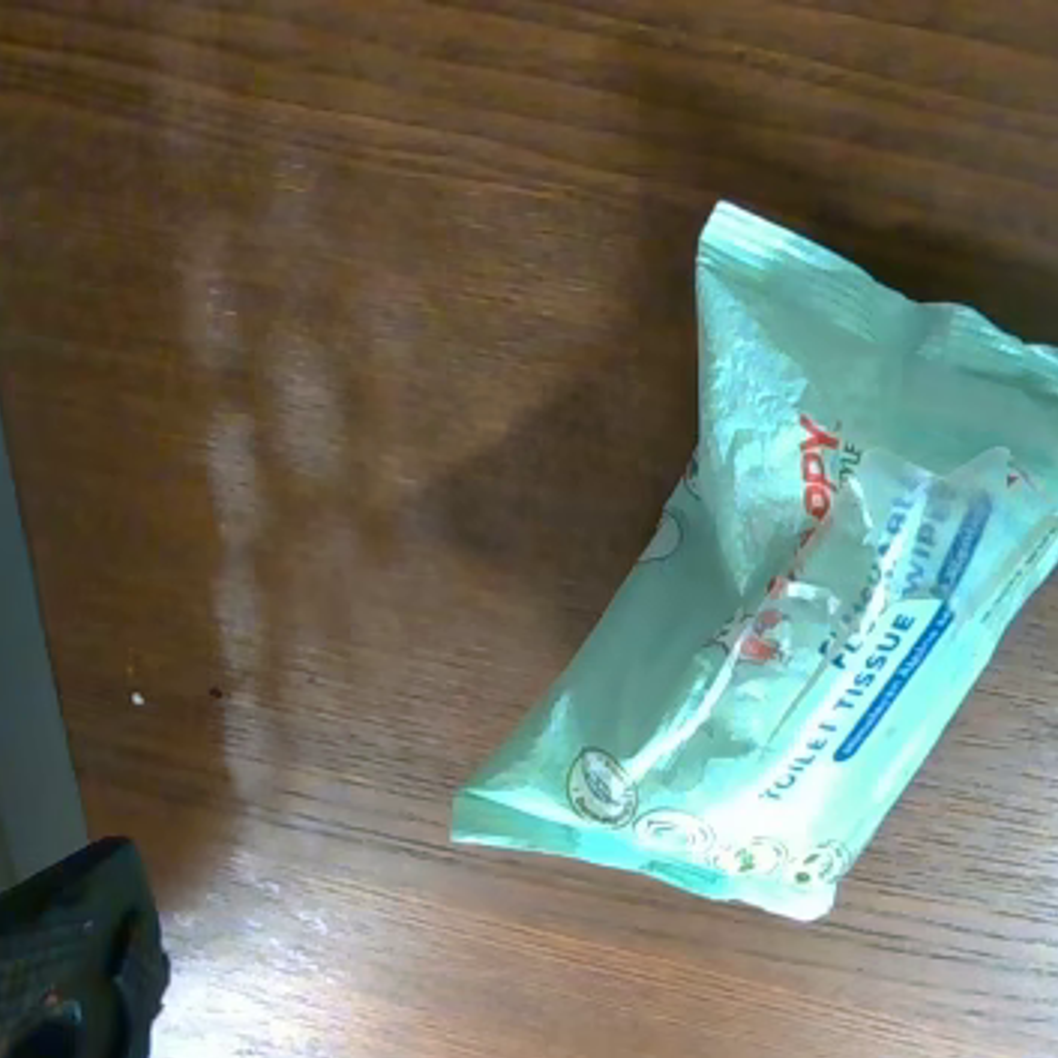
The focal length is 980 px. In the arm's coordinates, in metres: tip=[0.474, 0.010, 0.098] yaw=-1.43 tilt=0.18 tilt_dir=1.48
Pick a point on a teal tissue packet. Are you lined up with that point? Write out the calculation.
Teal tissue packet: pixel (921, 448)
Where the gripper would land: (712, 566)
Error right in the picture ≈ 0.031 m
Error up in the picture ≈ 0.024 m
Picture right, in the arm's axes = (cos(yaw), sin(yaw)) = (cos(-1.43), sin(-1.43)) = (0.140, -0.990)
Picture up, in the arm's axes = (-sin(yaw), cos(yaw)) = (0.990, 0.140)
Move = error right × picture right + error up × picture up = 0.031 × (0.140, -0.990) + 0.024 × (0.990, 0.140) = (0.028, -0.027) m
Target = tip + move = (0.474, 0.010) + (0.028, -0.027) = (0.502, -0.017) m
Length of the move = √(0.028² + (-0.027)²) = 0.039 m
Lined up (within 0.02 m)? 0.039 ≥ 0.02, so no
